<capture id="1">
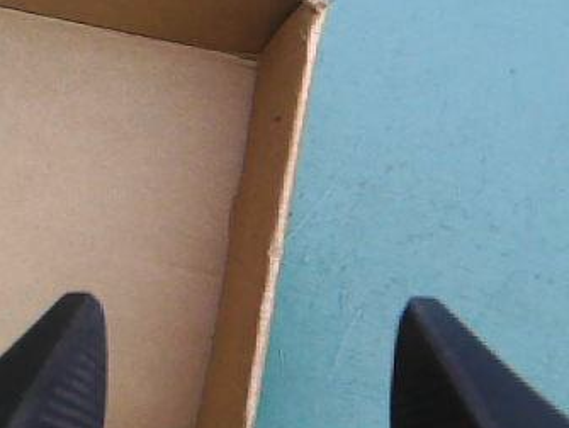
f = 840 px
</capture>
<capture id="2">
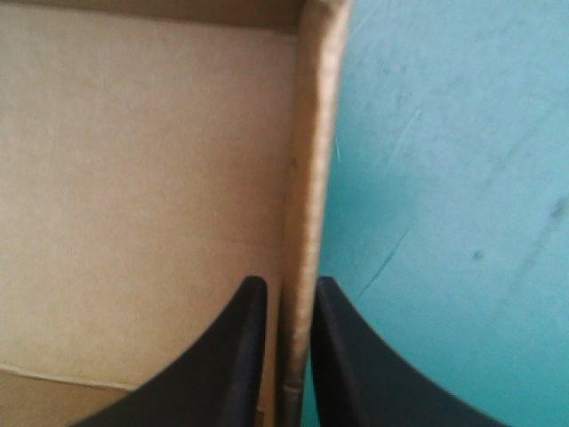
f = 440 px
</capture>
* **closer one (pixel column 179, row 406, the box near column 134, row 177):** pixel column 179, row 406
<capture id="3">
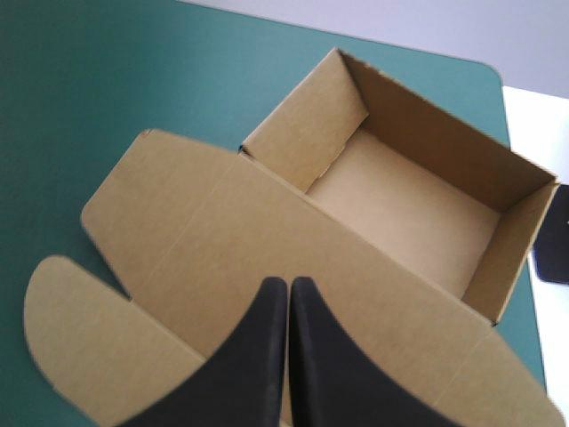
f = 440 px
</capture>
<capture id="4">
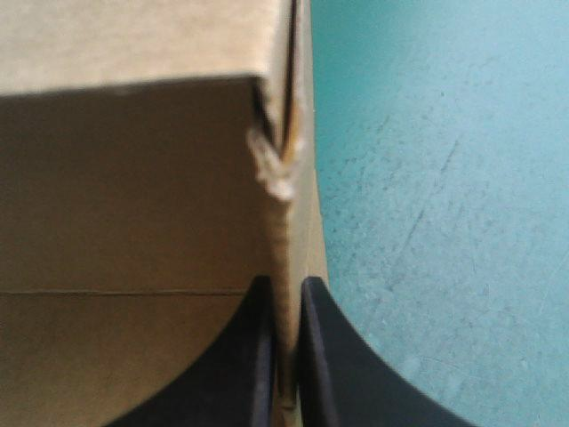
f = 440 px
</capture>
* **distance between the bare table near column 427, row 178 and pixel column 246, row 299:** 18.9 cm
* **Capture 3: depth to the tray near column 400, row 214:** 54.3 cm
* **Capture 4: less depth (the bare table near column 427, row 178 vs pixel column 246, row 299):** pixel column 246, row 299
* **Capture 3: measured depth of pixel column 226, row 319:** 37.5 cm
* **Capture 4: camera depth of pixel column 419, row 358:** 22.1 cm
